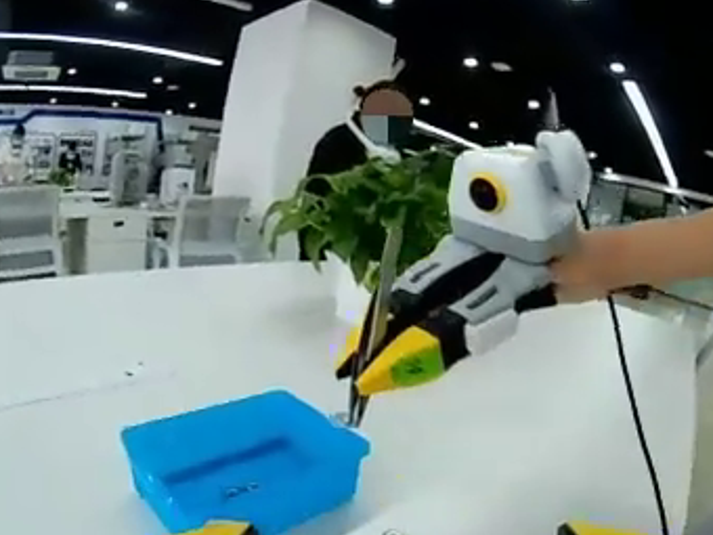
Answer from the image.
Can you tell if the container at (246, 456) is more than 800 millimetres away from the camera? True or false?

false

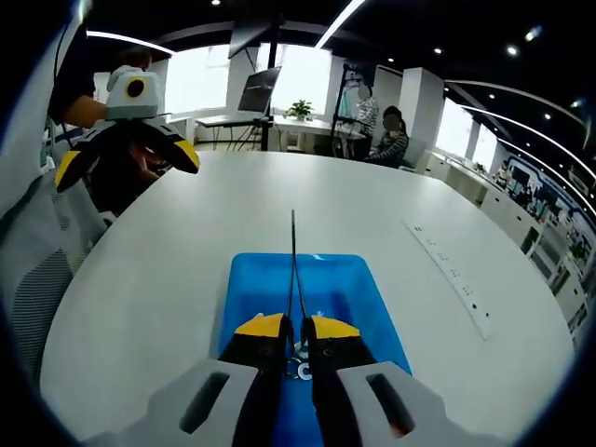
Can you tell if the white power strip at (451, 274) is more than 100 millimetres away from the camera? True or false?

true

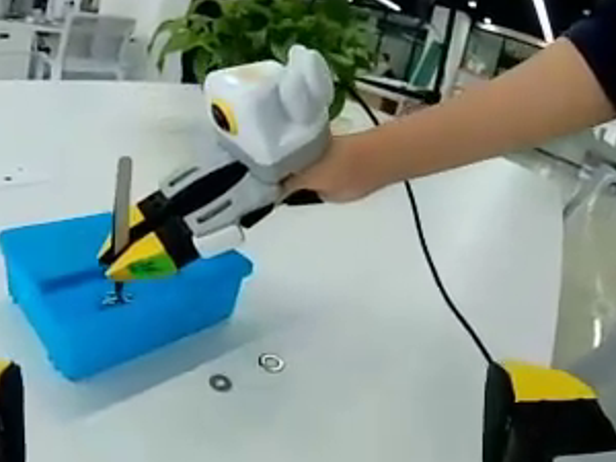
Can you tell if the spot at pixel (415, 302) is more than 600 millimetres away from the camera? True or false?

false

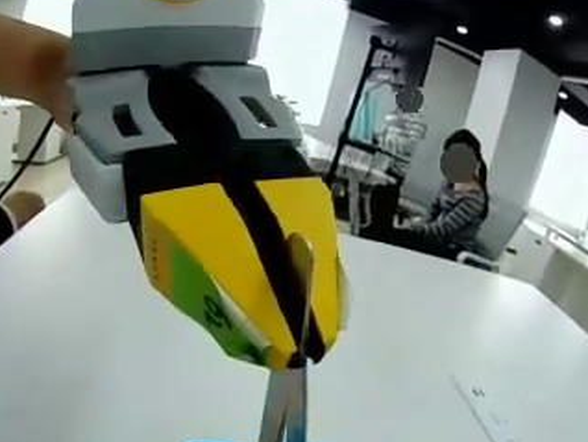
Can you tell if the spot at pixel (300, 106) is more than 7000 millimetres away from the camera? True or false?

false

